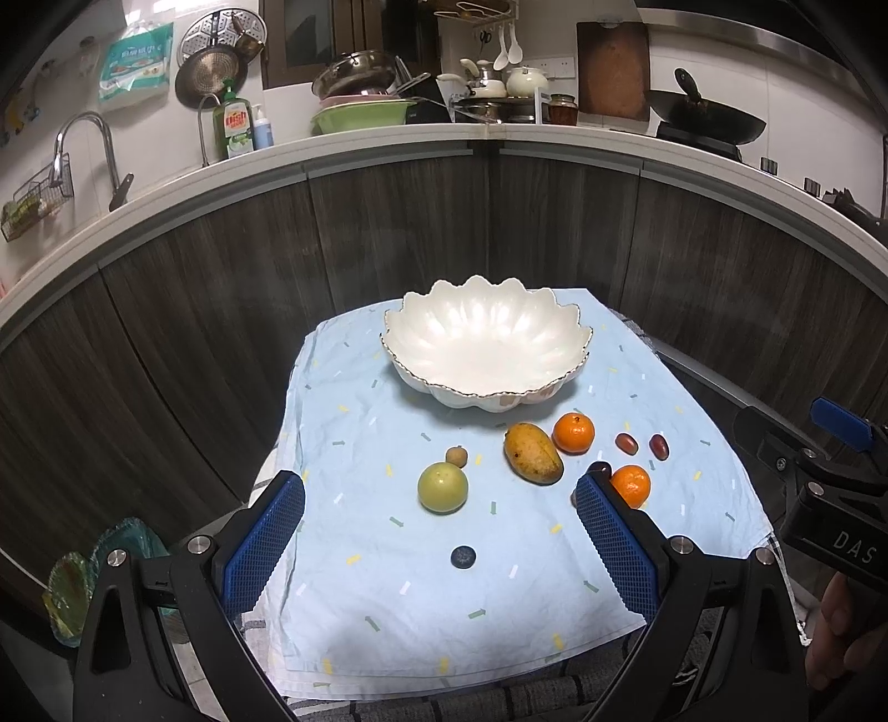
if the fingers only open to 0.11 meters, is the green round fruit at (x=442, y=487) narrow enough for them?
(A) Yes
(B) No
(A)
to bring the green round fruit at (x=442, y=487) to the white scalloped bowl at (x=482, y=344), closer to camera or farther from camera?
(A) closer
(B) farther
(B)
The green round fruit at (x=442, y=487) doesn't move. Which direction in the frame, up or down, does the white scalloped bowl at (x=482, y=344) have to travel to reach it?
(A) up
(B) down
(B)
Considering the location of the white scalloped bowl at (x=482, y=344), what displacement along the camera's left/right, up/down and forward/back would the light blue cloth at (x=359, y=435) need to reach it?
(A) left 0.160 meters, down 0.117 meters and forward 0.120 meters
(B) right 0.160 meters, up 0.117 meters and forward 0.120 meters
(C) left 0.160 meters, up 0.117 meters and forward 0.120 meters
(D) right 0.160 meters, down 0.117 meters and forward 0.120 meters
(B)
